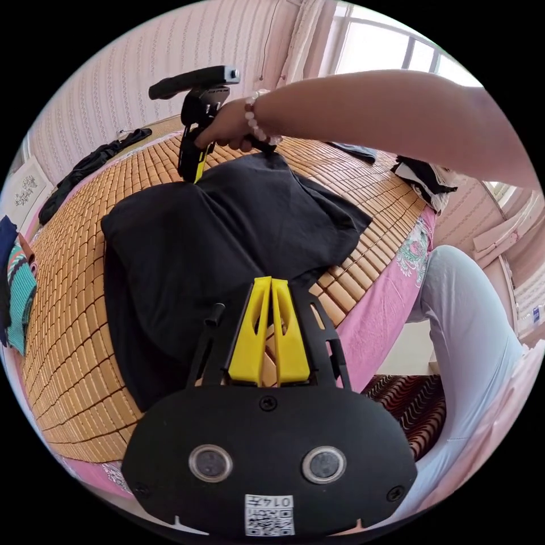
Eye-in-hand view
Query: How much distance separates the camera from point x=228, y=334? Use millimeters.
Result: 76 mm
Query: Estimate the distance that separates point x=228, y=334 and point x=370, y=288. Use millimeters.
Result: 217 mm
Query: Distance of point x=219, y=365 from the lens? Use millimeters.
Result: 62 mm
